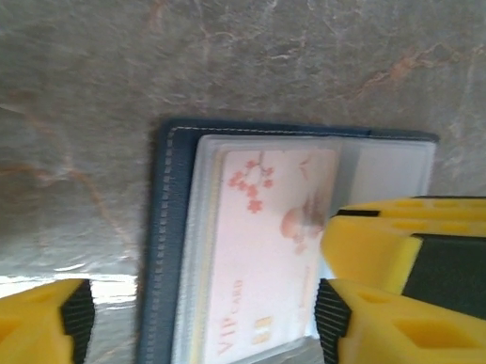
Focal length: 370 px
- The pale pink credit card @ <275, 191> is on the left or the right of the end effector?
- Right, judging by the image.
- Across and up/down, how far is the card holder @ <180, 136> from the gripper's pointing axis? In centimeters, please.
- Move 0.8 centimeters to the left and 2.5 centimeters up.
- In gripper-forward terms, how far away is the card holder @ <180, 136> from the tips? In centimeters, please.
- 4.4 centimeters in the pointing direction.
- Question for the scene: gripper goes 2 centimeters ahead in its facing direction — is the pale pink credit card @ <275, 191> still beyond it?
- Yes
